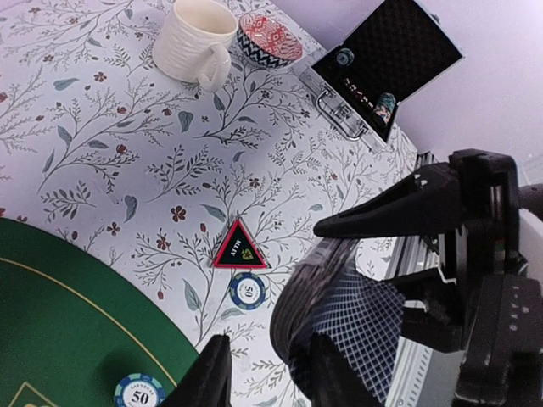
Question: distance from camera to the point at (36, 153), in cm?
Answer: 22.2 centimeters, roughly.

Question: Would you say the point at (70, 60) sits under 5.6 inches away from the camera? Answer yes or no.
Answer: No.

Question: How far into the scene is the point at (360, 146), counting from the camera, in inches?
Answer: The camera is 19.9 inches from the point at (360, 146).

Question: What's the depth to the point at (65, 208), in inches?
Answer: Approximately 8.8 inches.

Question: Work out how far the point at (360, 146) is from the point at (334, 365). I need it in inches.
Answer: Roughly 19.0 inches.

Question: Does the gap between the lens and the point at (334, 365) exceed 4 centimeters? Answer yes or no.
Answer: Yes.

